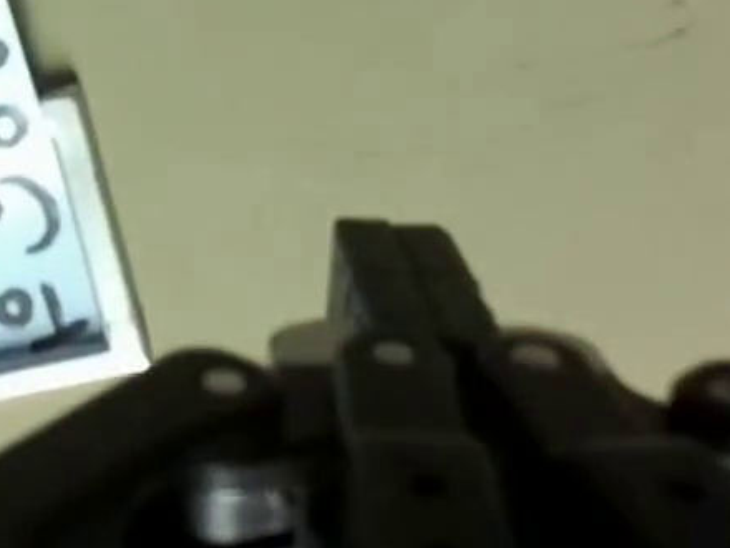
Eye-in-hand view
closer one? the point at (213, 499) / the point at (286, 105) The point at (213, 499)
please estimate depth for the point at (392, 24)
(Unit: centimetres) 38.0cm
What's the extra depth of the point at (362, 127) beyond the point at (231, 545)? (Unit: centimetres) 26.4cm
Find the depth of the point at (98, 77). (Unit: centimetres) 37.5cm
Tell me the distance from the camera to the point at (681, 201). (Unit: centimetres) 40.7cm
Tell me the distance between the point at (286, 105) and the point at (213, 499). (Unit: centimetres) 27.4cm
